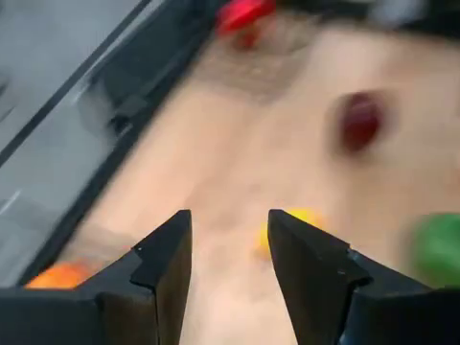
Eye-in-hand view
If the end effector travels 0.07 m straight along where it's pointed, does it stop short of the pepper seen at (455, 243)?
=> yes
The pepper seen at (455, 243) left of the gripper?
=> no
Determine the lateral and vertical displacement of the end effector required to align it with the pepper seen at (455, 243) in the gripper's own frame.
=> right: 0.232 m, then down: 0.106 m
